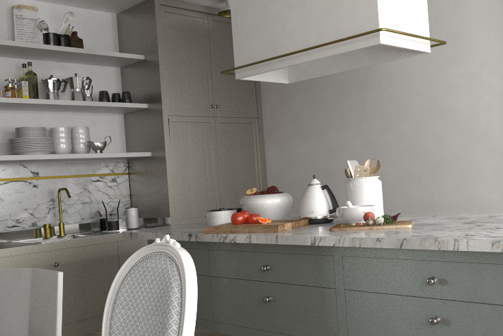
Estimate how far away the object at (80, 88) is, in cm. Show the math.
Endpoints: (64, 80), (92, 80)
Physical size ≈ 20.1 cm
Size in the image = 92 - 64 = 28 px
Focal length ≈ 610 px
Distance = focal length * physical size / size in the image = 610 * 20.1 / 28 = 437.9 cm
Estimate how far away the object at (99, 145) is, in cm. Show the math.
Endpoints: (89, 146), (111, 140)
Physical size ≈ 17.4 cm
Size in the image = sqrt((111 - 89)^2 + (146 - 140)^2) = 23 px
Distance = focal length * physical size / size in the image = 610 * 17.4 / 23 = 461.5 cm
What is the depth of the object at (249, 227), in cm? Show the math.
Endpoints: (203, 230), (308, 224)
Physical size ≈ 49.1 cm
Size in the image = sqrt((308 - 203)^2 + (230 - 224)^2) = 105 px
Distance = focal length * physical size / size in the image = 610 * 49.1 / 105 = 285.2 cm
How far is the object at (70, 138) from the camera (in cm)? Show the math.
Endpoints: (51, 135), (89, 136)
Physical size ≈ 27.7 cm
Size in the image = sqrt((89 - 51)^2 + (136 - 135)^2) = 38 px
Distance = focal length * physical size / size in the image = 610 * 27.7 / 38 = 444.7 cm
